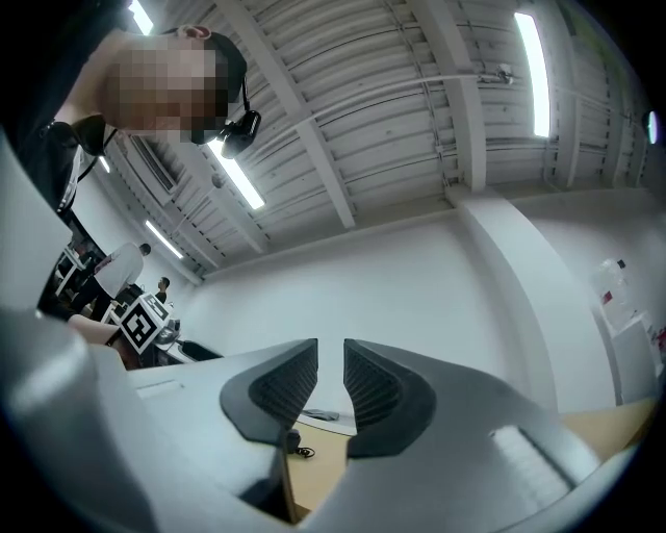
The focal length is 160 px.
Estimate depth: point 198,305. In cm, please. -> 286.6 centimetres.
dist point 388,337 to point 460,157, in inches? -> 82.1 inches.
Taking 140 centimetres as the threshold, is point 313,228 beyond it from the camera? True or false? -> True.
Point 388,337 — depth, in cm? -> 110.4 centimetres.
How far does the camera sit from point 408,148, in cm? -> 145.5 centimetres.
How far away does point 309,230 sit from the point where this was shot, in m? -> 2.495 metres.
